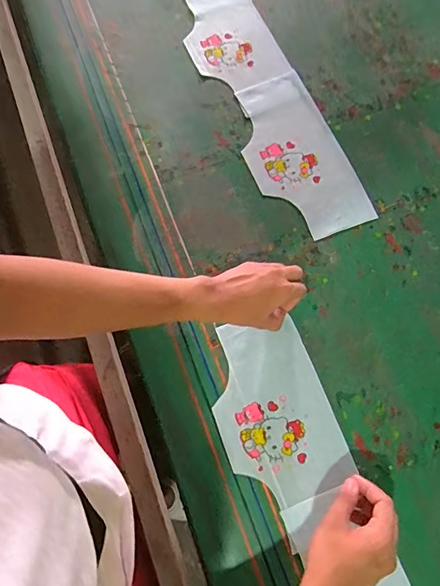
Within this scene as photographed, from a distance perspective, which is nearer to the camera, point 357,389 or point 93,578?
point 93,578

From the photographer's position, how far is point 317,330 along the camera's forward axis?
65.3 centimetres

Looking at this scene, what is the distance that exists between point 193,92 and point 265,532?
70.2 centimetres

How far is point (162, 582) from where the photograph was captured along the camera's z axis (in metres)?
0.55

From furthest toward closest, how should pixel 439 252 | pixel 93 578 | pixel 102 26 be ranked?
1. pixel 102 26
2. pixel 439 252
3. pixel 93 578

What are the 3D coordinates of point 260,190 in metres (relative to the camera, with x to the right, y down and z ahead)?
(0.066, -0.167, 0.715)

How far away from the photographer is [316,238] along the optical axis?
69.3 cm

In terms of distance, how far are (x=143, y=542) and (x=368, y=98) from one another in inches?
30.74

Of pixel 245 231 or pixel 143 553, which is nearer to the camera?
pixel 143 553

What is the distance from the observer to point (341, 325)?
65.2cm

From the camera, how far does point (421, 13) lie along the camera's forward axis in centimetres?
84.5

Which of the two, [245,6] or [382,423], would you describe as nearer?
[382,423]

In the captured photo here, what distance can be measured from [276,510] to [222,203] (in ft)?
1.49

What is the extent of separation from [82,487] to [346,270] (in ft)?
1.52

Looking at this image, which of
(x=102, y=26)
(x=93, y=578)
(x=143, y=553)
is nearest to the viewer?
(x=93, y=578)

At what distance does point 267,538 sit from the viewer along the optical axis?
0.56 meters

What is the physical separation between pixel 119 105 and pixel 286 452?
63.1 cm

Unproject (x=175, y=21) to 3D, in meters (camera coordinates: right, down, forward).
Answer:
(-0.085, -0.523, 0.844)

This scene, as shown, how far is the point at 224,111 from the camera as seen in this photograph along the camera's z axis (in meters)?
0.76

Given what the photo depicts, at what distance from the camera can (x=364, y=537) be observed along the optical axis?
1.520 ft

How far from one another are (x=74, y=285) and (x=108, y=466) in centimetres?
25.5

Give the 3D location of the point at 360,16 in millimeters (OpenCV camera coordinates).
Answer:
(268, -527, 837)

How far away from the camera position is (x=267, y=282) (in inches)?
22.71
